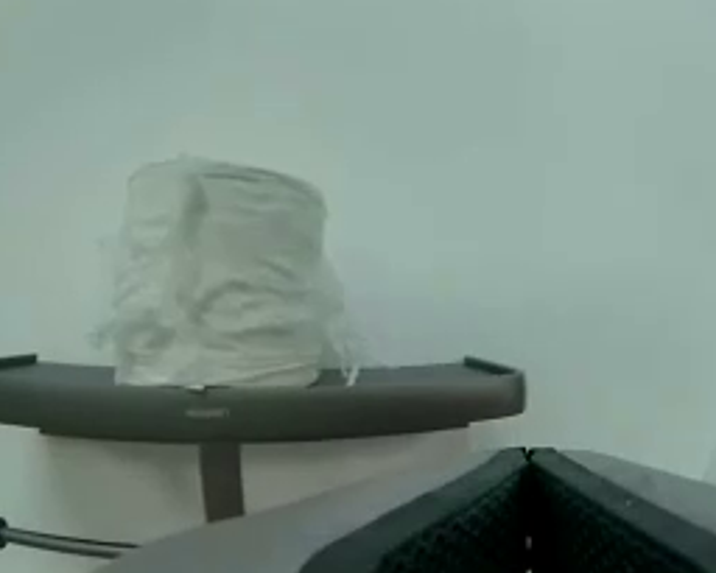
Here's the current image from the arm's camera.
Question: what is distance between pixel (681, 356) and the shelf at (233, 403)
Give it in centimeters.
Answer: Approximately 35.2 centimeters

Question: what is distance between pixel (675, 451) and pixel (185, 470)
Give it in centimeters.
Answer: Approximately 38.0 centimeters

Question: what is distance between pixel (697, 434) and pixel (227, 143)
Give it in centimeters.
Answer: Approximately 45.9 centimeters

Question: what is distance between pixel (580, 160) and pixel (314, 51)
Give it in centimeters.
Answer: Approximately 23.7 centimeters

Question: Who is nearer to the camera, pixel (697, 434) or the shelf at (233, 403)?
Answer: The shelf at (233, 403)

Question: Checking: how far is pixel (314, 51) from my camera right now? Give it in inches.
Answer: Approximately 12.3 inches

